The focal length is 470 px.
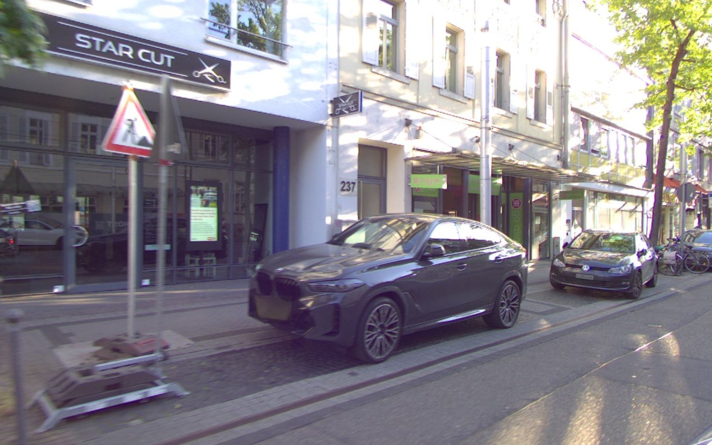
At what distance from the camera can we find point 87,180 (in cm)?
1458

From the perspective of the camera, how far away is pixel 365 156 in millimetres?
13529

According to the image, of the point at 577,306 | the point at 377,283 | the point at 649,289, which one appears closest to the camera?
the point at 377,283

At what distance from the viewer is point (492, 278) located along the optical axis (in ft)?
23.2

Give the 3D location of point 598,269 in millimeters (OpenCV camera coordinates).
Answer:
(5297, 989, 10793)

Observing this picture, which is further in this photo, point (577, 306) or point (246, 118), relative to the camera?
point (246, 118)

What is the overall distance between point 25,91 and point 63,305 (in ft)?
12.4

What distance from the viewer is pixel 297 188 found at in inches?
468

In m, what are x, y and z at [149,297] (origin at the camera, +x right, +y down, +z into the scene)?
(-3.74, 1.30, 8.19)

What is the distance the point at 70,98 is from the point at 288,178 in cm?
485

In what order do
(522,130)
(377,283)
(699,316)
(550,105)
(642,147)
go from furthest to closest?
(642,147) > (550,105) > (522,130) > (699,316) > (377,283)

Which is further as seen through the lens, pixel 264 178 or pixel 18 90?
pixel 264 178

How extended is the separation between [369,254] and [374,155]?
320 inches

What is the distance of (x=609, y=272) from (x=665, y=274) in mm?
5505

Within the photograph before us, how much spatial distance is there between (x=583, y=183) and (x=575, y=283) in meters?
12.1

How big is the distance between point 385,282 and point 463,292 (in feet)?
5.35

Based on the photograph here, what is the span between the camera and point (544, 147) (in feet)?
62.2

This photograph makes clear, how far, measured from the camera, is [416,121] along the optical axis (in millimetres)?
13383

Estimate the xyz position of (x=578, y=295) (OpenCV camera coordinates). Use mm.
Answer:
(4795, 1524, 10645)

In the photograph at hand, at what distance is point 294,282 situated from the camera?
5364 mm

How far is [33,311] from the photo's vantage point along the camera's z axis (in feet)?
21.8

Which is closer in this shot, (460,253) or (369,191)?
(460,253)

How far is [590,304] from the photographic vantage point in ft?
32.0
